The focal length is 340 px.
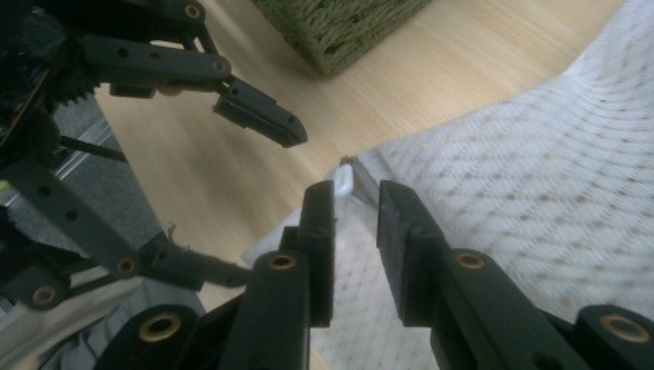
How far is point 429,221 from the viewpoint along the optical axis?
78 mm

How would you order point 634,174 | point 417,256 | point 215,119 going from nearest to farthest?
point 417,256 → point 634,174 → point 215,119

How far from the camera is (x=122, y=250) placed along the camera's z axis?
10.9cm

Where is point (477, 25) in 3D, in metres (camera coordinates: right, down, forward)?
(0.081, -0.086, 0.179)

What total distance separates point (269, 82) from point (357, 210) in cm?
10.1

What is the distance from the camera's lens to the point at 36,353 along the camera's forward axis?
28.0 cm

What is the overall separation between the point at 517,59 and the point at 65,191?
0.199 metres

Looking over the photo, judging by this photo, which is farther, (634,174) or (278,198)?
(278,198)

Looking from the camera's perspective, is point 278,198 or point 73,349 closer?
point 278,198

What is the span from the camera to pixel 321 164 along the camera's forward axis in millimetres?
184

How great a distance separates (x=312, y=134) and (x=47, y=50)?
0.119 metres

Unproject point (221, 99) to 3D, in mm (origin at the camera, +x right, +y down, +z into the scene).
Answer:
(-44, -35, 139)

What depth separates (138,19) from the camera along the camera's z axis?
0.410 feet

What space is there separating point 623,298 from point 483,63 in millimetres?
119

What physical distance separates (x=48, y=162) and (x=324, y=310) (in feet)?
0.324

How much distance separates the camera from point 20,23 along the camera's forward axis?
96 millimetres

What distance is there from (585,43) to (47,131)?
0.740ft

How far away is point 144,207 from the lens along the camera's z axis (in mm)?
1034

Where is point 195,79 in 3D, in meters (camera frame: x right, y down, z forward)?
(-0.052, -0.041, 0.131)

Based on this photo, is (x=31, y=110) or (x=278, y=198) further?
(x=278, y=198)

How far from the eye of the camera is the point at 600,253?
12.9cm

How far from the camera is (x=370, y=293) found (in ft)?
0.514

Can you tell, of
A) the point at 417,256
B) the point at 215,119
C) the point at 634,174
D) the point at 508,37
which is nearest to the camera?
the point at 417,256
